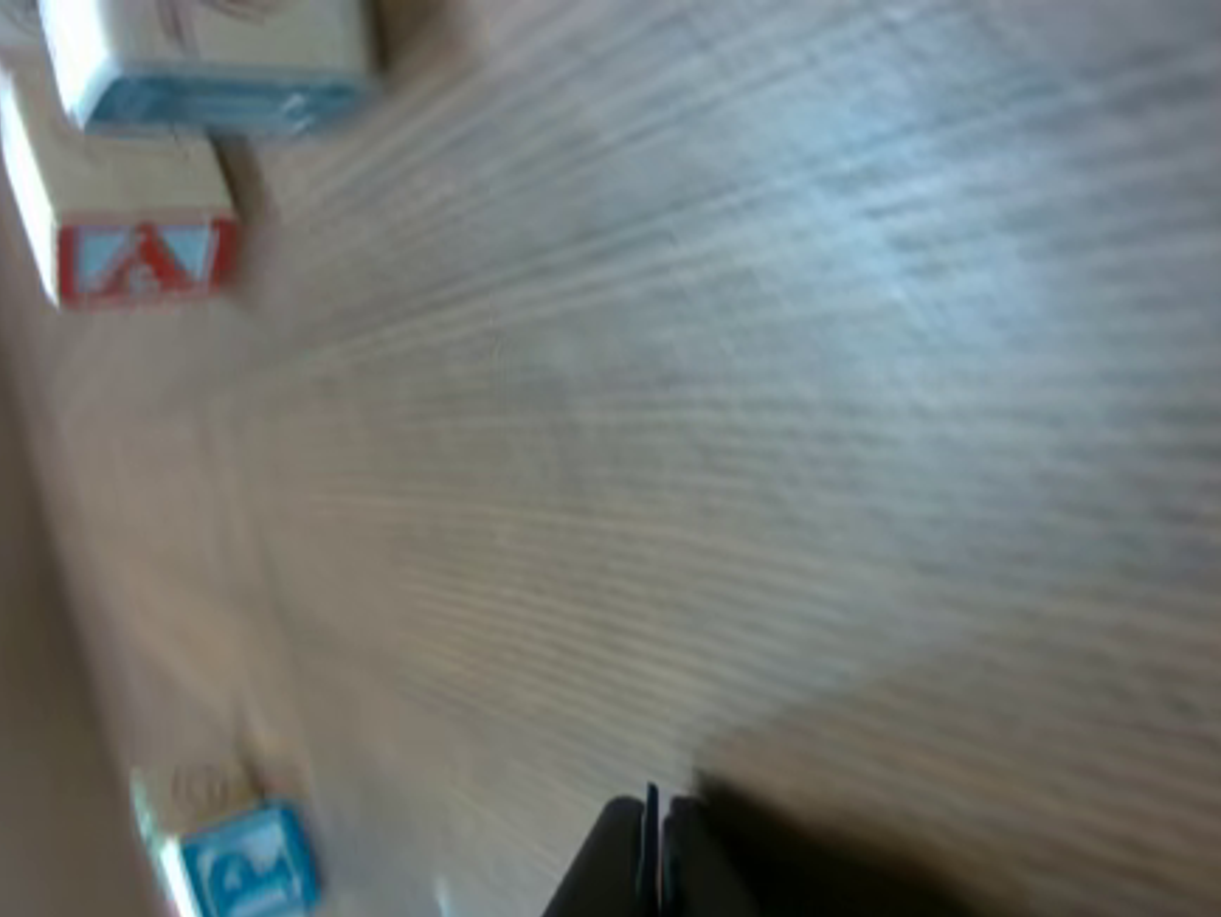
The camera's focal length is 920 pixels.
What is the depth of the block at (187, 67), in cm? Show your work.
Real span ≈ 3.6 cm
Endpoints: (57, 67), (369, 67)
Span in pixels = 369 − 57 = 312 px
Distance from the camera = focal length × real span ÷ span in pixels = 920 × 3.6 ÷ 312 = 10.6 cm
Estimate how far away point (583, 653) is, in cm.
10.3
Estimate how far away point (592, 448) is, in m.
0.092
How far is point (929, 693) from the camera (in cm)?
6.6
